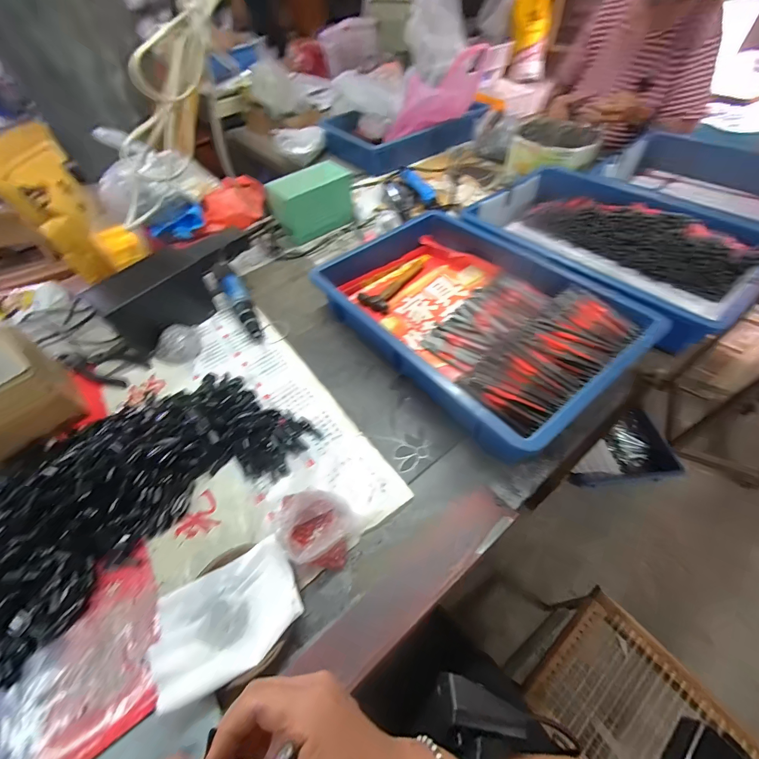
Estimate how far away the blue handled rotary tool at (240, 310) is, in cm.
58.7
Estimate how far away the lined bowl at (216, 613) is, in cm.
32.3
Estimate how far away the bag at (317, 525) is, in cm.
36.5
